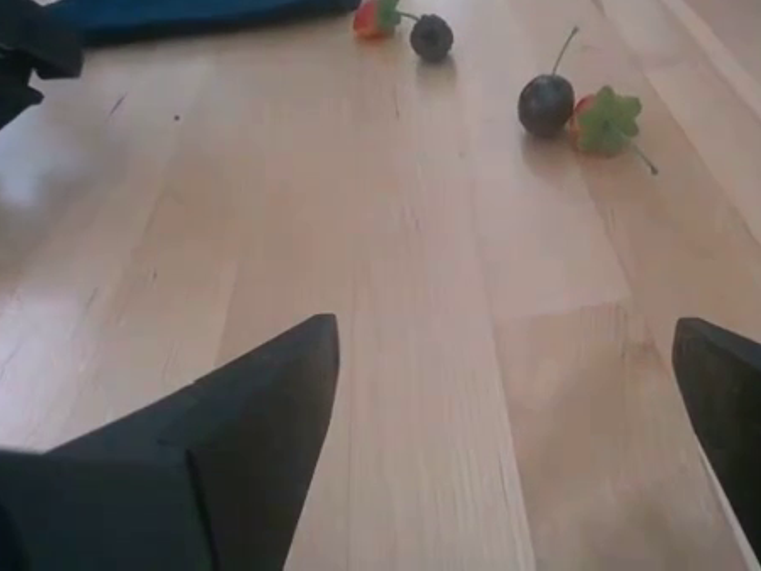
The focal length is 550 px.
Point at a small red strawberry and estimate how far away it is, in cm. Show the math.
Location: (377, 16)
Edges: (355, 13), (399, 13)
Size in the image = 399 - 355 = 44 px
Real size ≈ 2.6 cm
Depth = focal length · real size / size in the image = 550 · 2.6 / 44 = 32.5 cm
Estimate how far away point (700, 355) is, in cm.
9.7
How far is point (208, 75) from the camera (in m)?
0.327
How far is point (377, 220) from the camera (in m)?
0.220
